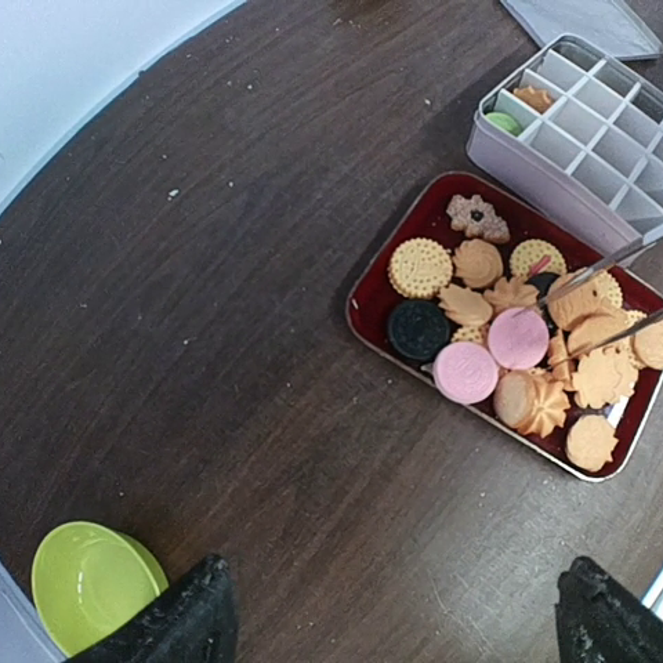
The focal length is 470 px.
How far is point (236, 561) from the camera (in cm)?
29.9
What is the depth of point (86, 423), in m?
0.32
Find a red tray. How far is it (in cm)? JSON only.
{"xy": [372, 300], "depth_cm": 34.4}
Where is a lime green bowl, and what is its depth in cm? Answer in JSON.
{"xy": [95, 576], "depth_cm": 27.5}
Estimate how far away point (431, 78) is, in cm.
41.4
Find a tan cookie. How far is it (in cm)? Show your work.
Location: (477, 258)
Edge pixels: (459, 245), (495, 281)
Span in the image = sqrt((495 - 459)**2 + (281 - 245)**2) = 51 px
True span ~ 3.8 cm
Depth = focal length * true span / span in the image = 470 * 3.8 / 51 = 35.0 cm
